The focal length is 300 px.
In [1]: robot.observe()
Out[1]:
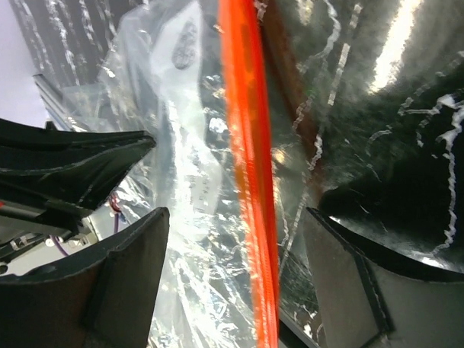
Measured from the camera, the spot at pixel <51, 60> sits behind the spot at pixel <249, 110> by 307 mm.
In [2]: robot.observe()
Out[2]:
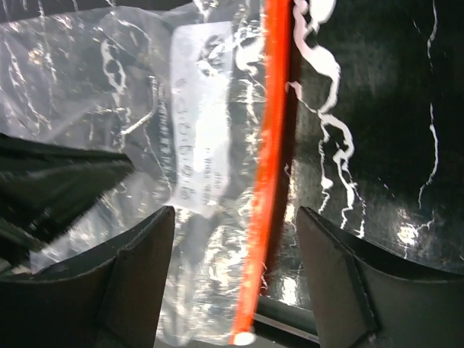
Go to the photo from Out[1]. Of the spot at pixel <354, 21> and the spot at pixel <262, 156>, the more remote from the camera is the spot at pixel <262, 156>.
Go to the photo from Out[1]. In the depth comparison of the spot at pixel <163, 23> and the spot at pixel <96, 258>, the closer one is the spot at pixel <96, 258>.
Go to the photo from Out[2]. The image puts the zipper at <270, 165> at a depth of 188 mm.
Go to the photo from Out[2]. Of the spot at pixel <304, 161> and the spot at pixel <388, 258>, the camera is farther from the spot at pixel <304, 161>.
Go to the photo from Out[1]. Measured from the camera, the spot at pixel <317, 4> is 106 mm away.
